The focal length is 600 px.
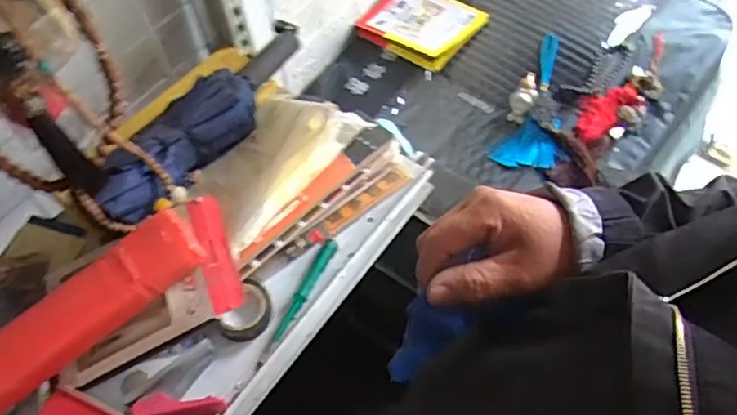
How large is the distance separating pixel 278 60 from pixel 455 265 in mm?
445

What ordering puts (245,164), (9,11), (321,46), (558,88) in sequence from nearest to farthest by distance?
(9,11) < (245,164) < (558,88) < (321,46)

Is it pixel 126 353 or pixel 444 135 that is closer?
pixel 126 353

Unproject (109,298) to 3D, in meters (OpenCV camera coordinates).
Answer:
(-0.238, 0.084, 0.553)

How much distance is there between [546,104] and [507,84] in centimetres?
8.8

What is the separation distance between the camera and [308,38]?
1.05 meters

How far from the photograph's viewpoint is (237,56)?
2.584ft

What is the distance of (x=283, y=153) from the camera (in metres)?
0.64

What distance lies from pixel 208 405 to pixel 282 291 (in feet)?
0.45

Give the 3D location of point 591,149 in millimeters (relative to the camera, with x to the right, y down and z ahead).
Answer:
(348, -91, 942)

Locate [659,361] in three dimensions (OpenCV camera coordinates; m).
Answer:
(0.111, 0.059, 0.230)

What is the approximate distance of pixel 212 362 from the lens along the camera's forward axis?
60.5 centimetres

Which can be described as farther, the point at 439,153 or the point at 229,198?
the point at 439,153

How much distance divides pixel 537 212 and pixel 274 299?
0.32m

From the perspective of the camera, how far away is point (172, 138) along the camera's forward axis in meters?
0.63

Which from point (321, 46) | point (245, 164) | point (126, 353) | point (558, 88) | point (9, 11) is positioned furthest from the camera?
point (321, 46)

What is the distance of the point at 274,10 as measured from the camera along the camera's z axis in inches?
37.49

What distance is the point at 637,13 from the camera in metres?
1.01

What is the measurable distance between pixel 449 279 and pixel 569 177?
60.2 cm

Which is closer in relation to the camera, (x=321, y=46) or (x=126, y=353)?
(x=126, y=353)

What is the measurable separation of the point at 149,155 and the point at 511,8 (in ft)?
2.33

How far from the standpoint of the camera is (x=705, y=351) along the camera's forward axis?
0.745 ft

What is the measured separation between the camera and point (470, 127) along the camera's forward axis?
990mm
